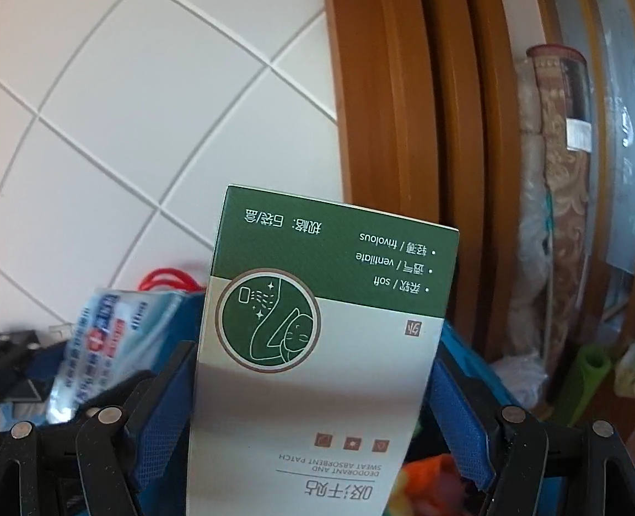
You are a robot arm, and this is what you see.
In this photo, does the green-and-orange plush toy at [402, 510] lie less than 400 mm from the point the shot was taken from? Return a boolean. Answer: true
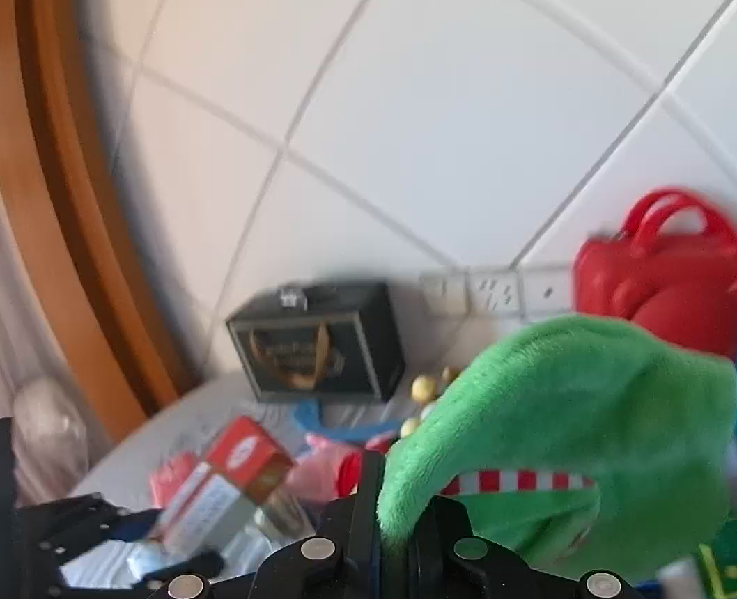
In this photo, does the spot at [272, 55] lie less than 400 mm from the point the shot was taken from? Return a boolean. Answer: false
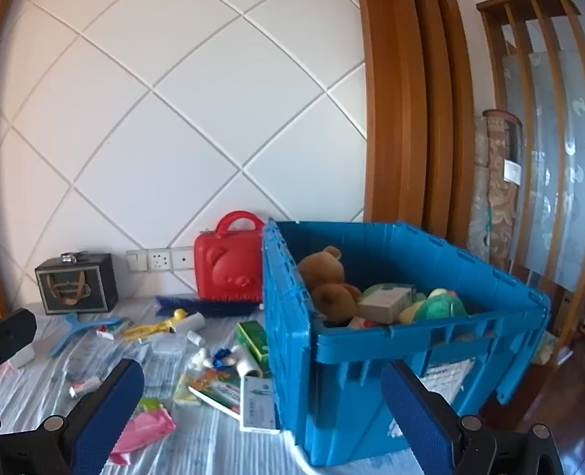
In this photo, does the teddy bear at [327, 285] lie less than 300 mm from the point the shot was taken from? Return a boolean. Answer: false
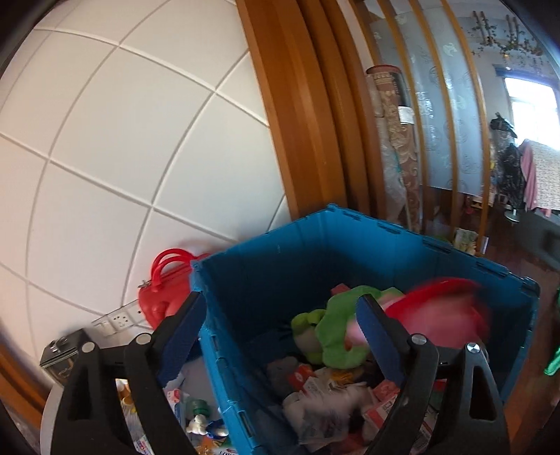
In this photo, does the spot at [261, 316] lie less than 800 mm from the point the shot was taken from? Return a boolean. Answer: true
